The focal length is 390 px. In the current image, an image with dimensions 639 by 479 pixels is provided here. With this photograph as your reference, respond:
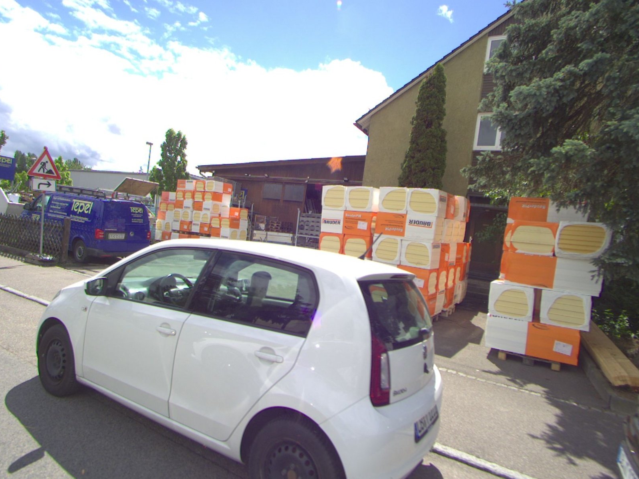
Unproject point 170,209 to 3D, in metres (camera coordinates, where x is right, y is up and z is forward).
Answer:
(-7.54, 1.45, 19.75)

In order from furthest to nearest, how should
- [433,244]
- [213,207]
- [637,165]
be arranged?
[213,207], [433,244], [637,165]

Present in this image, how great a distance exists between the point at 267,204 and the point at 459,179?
13.1 metres

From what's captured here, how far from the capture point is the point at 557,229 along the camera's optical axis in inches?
231

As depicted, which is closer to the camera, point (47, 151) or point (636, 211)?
point (636, 211)

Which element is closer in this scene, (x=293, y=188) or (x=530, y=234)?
(x=530, y=234)

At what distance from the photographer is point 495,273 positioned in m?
13.9

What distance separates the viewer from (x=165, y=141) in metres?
37.7

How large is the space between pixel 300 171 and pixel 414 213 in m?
16.7

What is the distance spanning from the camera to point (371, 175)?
16.0m

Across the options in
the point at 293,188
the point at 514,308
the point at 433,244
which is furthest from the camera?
the point at 293,188

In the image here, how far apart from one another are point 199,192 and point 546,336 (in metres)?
16.2

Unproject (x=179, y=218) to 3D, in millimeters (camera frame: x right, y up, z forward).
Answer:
(-6891, 970, 19292)

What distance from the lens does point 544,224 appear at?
23.2 ft

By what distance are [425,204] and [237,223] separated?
39.5ft

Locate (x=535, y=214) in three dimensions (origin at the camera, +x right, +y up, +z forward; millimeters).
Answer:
(3844, 430, 7130)

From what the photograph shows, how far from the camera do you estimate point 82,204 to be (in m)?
11.5

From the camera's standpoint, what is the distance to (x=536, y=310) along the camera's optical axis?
6976 millimetres

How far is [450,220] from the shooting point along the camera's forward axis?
26.3 ft

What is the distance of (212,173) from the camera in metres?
26.9

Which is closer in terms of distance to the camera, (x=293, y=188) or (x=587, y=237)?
(x=587, y=237)

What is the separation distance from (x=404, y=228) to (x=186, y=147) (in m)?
35.3

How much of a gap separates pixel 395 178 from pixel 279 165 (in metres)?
10.3
